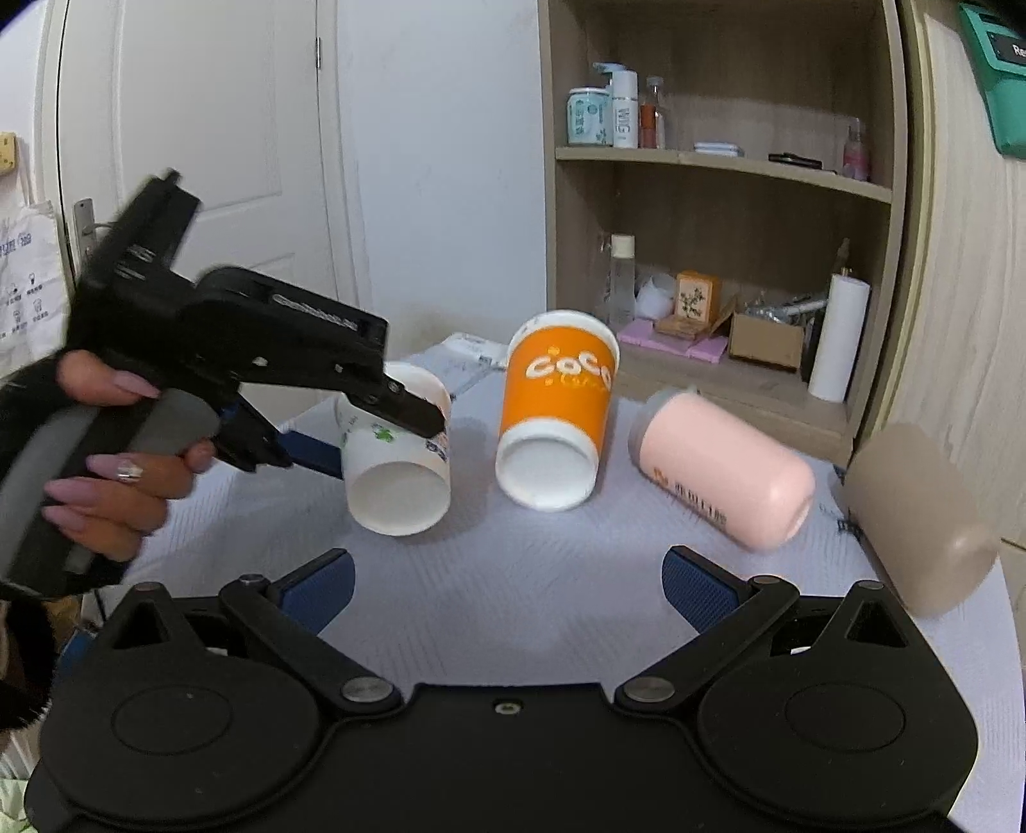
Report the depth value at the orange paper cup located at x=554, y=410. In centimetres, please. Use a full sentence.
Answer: The distance from the camera to the orange paper cup located at x=554, y=410 is 27.5 centimetres.
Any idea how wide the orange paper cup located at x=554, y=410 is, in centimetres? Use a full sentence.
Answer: Edge to edge, the orange paper cup located at x=554, y=410 spans 6.8 centimetres.
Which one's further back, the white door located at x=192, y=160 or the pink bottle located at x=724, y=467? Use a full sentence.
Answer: Between the white door located at x=192, y=160 and the pink bottle located at x=724, y=467, the greater distance from the camera belongs to the white door.
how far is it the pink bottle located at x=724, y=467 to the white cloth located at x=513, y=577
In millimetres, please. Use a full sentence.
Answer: The straight-line distance between the pink bottle located at x=724, y=467 and the white cloth located at x=513, y=577 is 130 millimetres.
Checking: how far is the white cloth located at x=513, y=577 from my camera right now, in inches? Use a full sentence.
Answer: From the lens, the white cloth located at x=513, y=577 is about 9.7 inches away.
